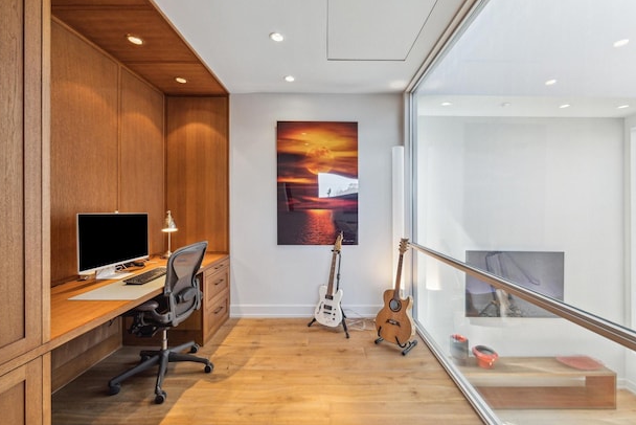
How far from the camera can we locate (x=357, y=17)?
1.87 meters

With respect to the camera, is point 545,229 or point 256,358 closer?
point 545,229

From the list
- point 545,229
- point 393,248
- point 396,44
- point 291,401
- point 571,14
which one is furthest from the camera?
point 393,248

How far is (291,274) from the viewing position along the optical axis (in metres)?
3.09

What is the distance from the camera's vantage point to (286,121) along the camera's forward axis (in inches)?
121

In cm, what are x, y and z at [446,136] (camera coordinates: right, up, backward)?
(113, 67, -237)

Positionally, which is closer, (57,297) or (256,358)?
(57,297)

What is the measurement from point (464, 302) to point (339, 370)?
116cm

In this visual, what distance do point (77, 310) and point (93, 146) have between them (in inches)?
52.6

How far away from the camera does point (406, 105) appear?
302cm

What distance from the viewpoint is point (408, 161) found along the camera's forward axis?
300 cm

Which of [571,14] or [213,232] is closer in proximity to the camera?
[571,14]

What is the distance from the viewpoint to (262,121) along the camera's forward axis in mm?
3093

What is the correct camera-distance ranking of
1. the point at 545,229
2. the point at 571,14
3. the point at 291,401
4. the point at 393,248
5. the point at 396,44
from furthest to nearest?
the point at 393,248
the point at 396,44
the point at 291,401
the point at 545,229
the point at 571,14

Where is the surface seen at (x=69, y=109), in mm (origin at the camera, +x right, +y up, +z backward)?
(-1753, 727, -1910)

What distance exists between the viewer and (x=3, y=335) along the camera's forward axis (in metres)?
0.89

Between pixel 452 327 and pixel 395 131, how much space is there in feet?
6.87

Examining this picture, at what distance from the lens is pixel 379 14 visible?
6.04 feet

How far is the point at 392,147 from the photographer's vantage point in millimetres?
3071

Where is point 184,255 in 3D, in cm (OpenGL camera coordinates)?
(-92, -30, -186)

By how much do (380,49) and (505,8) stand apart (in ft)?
2.93

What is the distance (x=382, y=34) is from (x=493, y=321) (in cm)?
229

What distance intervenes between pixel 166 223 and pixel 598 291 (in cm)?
307
